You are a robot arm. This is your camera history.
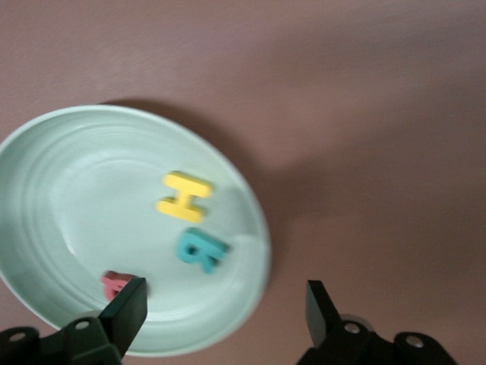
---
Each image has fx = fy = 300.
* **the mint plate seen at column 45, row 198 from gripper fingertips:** 15.5 cm
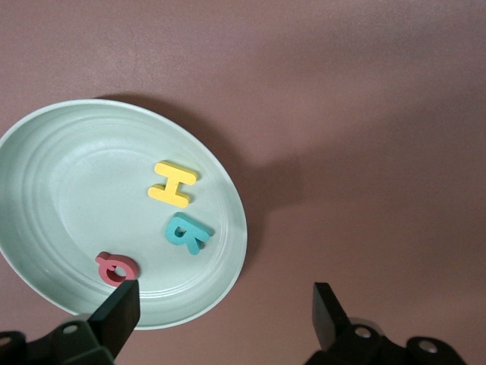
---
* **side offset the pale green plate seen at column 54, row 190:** Left 14.5 cm
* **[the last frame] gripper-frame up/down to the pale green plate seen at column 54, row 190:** Up 5.2 cm
